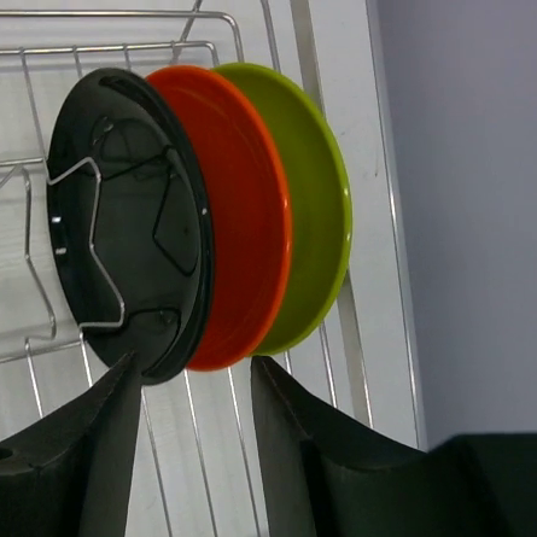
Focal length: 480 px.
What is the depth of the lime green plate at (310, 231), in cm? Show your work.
Actual size: about 12.0 cm
Edges: (273, 71), (310, 333)
Size in the image = sqrt((310 - 273)^2 + (333 - 71)^2) = 265 px
Distance = focal length * actual size / size in the image = 480 * 12.0 / 265 = 21.7 cm
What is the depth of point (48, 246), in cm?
29.5
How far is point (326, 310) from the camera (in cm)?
20.6
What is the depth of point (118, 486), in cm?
10.5
